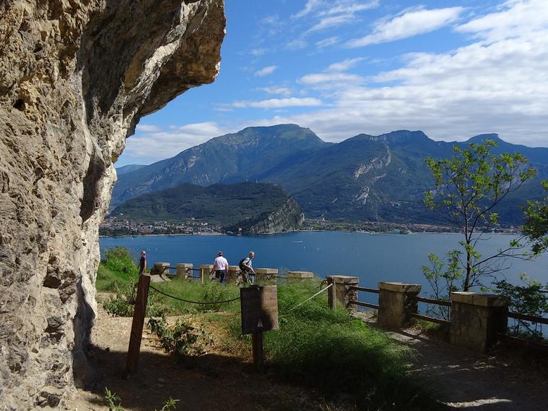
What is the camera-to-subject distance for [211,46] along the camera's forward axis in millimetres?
11293

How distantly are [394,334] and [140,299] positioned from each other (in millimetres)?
6056

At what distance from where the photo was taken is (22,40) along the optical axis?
4.65 meters

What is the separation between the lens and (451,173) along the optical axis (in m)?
15.2

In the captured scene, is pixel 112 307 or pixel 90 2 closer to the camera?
pixel 90 2

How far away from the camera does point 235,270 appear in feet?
64.4

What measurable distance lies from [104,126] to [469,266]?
397 inches

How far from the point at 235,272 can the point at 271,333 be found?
1091 cm

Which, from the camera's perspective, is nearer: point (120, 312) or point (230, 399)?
point (230, 399)

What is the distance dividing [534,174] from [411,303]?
5.97 metres

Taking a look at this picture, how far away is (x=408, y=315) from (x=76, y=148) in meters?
8.29

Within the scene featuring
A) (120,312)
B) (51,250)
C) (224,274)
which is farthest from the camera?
(224,274)

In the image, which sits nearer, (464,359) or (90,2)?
(90,2)

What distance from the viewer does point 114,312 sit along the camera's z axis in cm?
1129

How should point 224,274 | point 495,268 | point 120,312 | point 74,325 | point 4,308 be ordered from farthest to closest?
point 224,274 → point 495,268 → point 120,312 → point 74,325 → point 4,308

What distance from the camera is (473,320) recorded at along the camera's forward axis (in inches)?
363

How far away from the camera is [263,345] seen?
8.61m

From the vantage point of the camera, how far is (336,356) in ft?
24.6

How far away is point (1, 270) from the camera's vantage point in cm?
427

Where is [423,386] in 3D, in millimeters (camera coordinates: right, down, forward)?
(2019, 2455, 6915)

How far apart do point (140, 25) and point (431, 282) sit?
11.1 metres

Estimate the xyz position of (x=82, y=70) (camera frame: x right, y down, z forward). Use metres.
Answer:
(-2.39, -1.69, 6.15)

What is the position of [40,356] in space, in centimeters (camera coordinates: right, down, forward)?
(-241, 156, 506)
